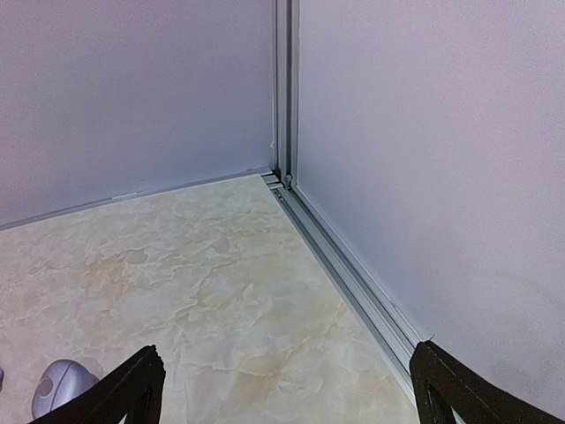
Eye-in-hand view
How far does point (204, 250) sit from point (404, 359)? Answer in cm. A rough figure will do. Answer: 23
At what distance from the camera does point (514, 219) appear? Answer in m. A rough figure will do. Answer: 0.15
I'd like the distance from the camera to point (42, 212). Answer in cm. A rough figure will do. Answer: 38
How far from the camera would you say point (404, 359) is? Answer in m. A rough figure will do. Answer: 0.21
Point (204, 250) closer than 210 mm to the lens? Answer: no
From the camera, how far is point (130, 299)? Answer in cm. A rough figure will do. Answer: 25
